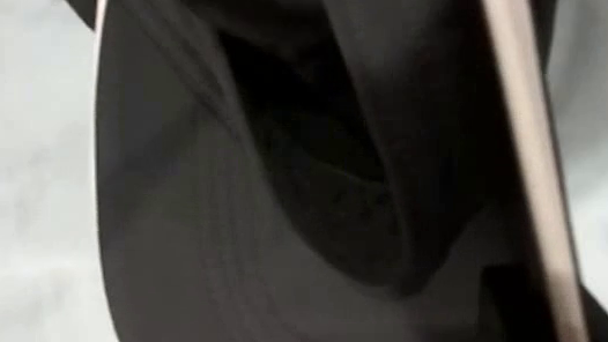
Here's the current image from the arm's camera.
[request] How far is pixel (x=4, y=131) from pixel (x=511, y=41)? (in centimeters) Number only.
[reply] 21.2
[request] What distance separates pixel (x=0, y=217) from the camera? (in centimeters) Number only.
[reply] 30.4
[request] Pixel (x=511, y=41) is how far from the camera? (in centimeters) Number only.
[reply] 11.4
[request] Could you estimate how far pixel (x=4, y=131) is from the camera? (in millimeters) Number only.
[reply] 286
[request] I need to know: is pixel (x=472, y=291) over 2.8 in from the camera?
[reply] Yes.
